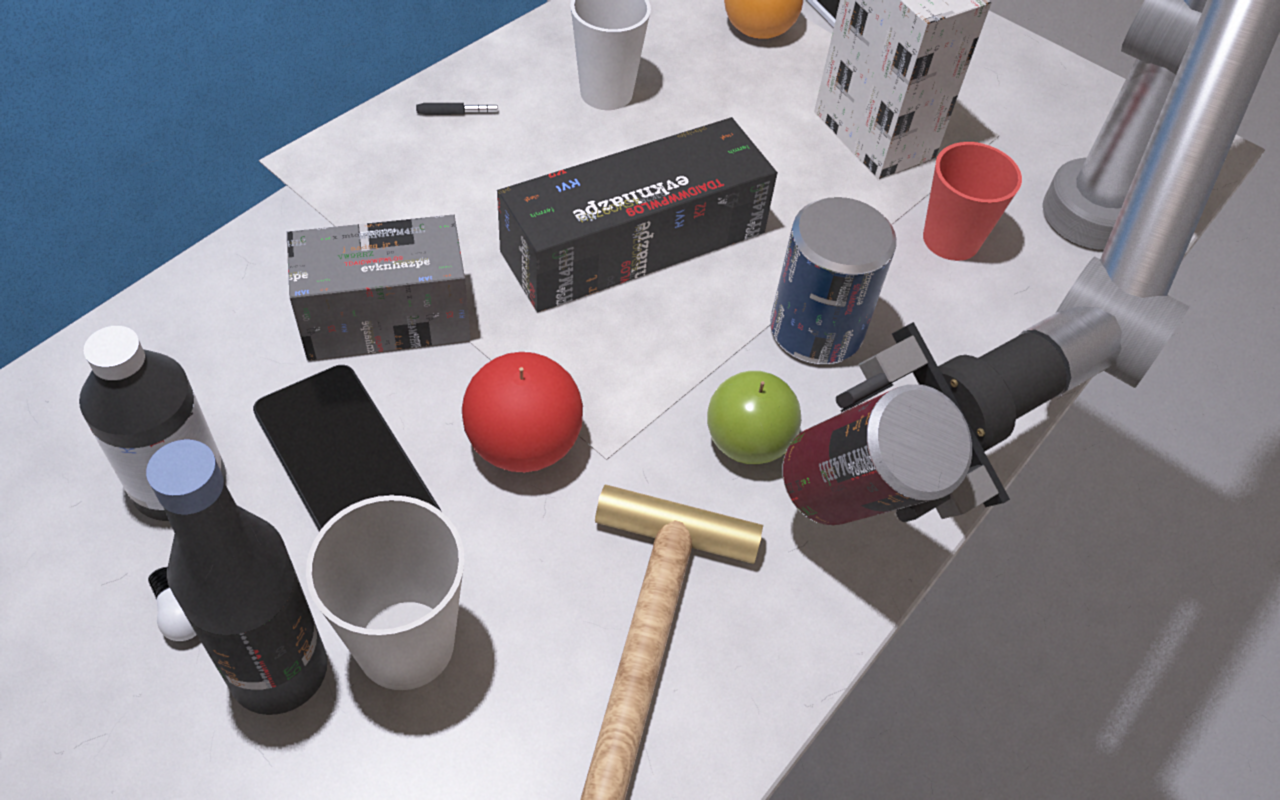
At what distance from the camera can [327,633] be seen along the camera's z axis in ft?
2.381

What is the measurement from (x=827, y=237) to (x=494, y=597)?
1.099 feet

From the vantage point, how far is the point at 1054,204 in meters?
0.966

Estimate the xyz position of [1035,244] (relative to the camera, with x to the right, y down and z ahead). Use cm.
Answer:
(33.3, -13.1, 96.9)

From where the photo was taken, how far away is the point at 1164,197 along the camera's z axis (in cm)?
73.7

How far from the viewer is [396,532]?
0.682 meters

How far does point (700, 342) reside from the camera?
881 mm

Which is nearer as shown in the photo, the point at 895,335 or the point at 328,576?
the point at 328,576

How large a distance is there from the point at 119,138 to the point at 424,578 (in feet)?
2.363

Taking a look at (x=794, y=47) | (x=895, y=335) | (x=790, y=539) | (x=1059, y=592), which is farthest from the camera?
(x=1059, y=592)

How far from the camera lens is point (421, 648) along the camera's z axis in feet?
2.132

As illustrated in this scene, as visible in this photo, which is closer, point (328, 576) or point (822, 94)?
point (328, 576)

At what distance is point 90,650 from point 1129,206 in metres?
0.719

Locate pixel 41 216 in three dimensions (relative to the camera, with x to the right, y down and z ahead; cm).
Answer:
(-60.2, -18.5, 115.7)

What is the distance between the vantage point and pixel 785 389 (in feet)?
2.597

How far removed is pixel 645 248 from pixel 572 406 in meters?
0.181

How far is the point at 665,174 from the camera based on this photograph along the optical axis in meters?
0.888

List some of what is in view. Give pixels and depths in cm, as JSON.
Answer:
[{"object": "cup", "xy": [390, 587], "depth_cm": 72.1}]
